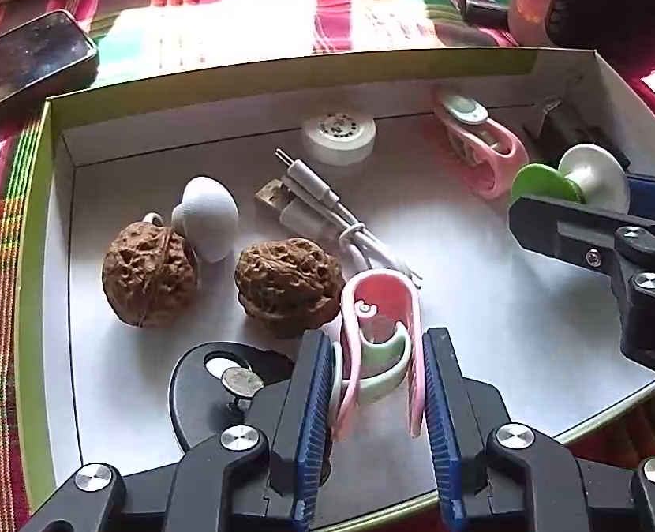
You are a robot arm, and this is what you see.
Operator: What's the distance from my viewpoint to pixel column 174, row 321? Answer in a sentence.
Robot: The camera is separated from pixel column 174, row 321 by 5.6 inches.
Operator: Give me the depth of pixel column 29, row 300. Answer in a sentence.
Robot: The camera sees pixel column 29, row 300 at a depth of 4.3 inches.
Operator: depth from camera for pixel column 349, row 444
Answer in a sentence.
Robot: The camera sees pixel column 349, row 444 at a depth of 5.0 inches.
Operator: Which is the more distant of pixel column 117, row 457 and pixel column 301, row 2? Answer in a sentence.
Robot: Comparing how far pixel column 117, row 457 and pixel column 301, row 2 are from the camera, the farther is pixel column 301, row 2.
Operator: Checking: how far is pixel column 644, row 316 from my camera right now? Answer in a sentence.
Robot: Pixel column 644, row 316 lies at roughly 3.3 inches from the camera.
